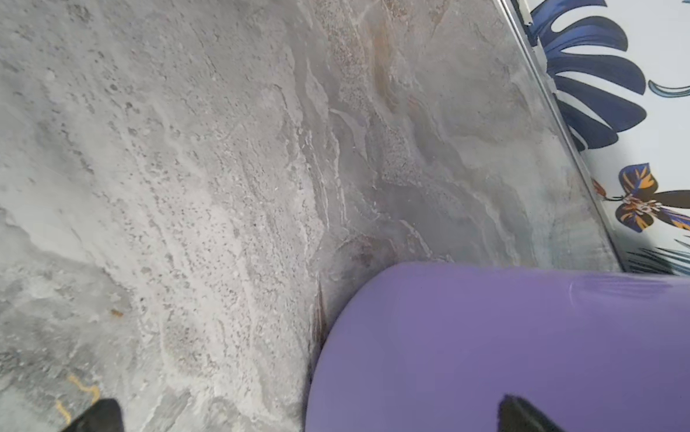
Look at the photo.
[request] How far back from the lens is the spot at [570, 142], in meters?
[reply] approx. 0.416 m
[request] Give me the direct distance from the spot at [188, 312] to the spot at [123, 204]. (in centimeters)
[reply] approx. 4.9 cm
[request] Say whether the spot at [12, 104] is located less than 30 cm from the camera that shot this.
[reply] yes
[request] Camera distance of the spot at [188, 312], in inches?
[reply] approx. 6.4 in
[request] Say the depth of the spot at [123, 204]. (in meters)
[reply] approx. 0.142 m
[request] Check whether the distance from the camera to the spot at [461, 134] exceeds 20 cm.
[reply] yes
